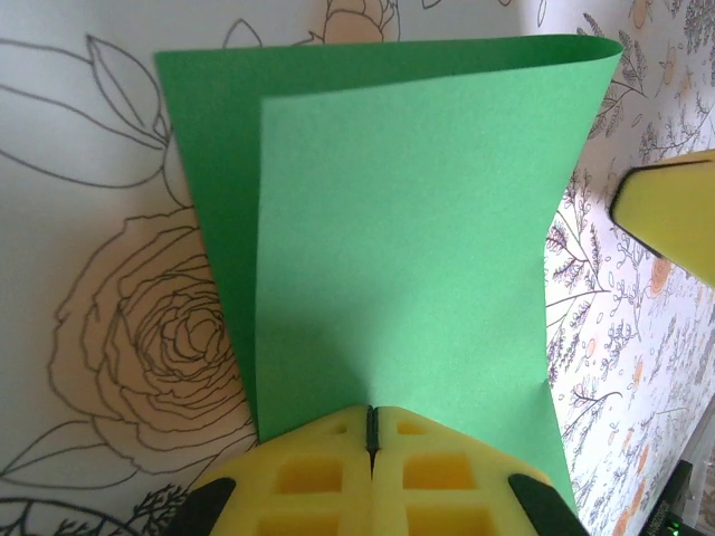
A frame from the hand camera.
What depth does the camera see the surface at x=603, y=432 at? Roughly is fine.
Answer:
About 23 centimeters.
Estimate the distance from the camera to the surface at x=203, y=480. Roughly is fine.
Answer:
About 6 centimeters.
Checking: how far is the surface at x=55, y=403 from my camera right now? Roughly is fine.
Answer:
About 5 centimeters.
What's the range from the camera to the surface at x=572, y=356? Roughly is fine.
Answer:
About 17 centimeters.
i need the depth for the surface at x=302, y=159
Roughly is fine.
Answer:
About 7 centimeters.
